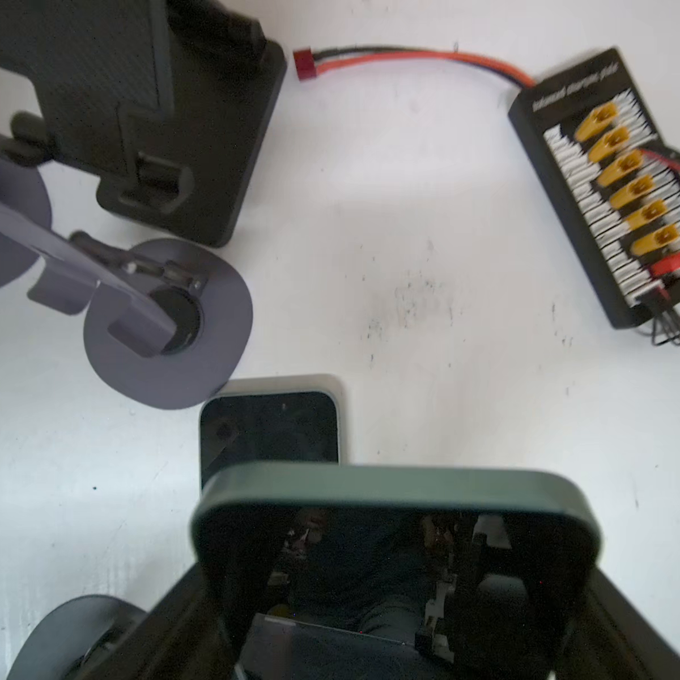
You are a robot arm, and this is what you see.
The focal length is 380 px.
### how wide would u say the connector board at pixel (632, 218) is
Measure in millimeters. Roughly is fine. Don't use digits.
Sixty-six millimetres.

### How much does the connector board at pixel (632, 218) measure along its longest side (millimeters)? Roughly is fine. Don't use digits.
One hundred forty-two millimetres.

